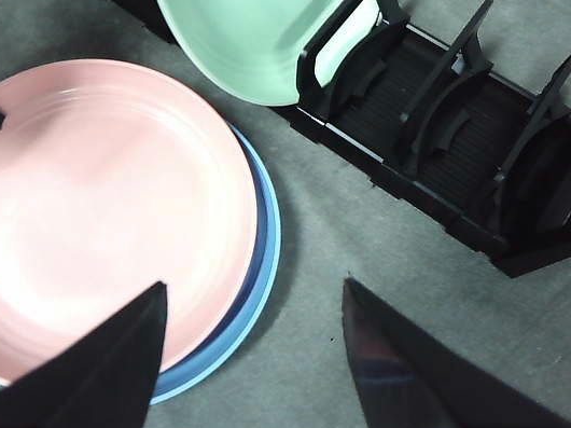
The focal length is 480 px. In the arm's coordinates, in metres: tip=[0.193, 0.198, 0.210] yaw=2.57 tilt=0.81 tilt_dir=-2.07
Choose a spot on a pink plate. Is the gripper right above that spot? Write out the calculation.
Pink plate: at (110, 187)
Going straight down, the gripper lands at: (273, 359)
Error right in the image ≈ -0.107 m
Error up in the image ≈ 0.105 m
Image right, in the arm's axes = (cos(yaw), sin(yaw)) = (cos(2.57), sin(2.57)) = (-0.841, 0.541)
Image up, in the arm's axes = (-sin(yaw), cos(yaw)) = (-0.541, -0.841)
Move = error right × image right + error up × image up = -0.107 × (-0.841, 0.541) + 0.105 × (-0.541, -0.841) = (0.033, -0.146) m
New position = tip + move = (0.193, 0.198) + (0.033, -0.146) = (0.226, 0.052) m
Distance to move = √(0.033² + (-0.146)²) = 0.150 m
Lined up (within 0.02 m)? 0.150 ≥ 0.02, so no
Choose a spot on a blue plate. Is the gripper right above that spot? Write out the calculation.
Blue plate: at (239, 320)
Going straight down, the gripper lands at: (273, 359)
Error right in the image ≈ -0.019 m
Error up in the image ≈ 0.020 m
Image right, in the arm's axes = (cos(yaw), sin(yaw)) = (cos(2.57), sin(2.57)) = (-0.841, 0.541)
Image up, in the arm's axes = (-sin(yaw), cos(yaw)) = (-0.541, -0.841)
Move = error right × image right + error up × image up = -0.019 × (-0.841, 0.541) + 0.020 × (-0.541, -0.841) = (0.005, -0.027) m
New position = tip + move = (0.193, 0.198) + (0.005, -0.027) = (0.198, 0.171) m
Distance to move = √(0.005² + (-0.027)²) = 0.027 m
Lined up (within 0.02 m)? 0.027 ≥ 0.02, so no
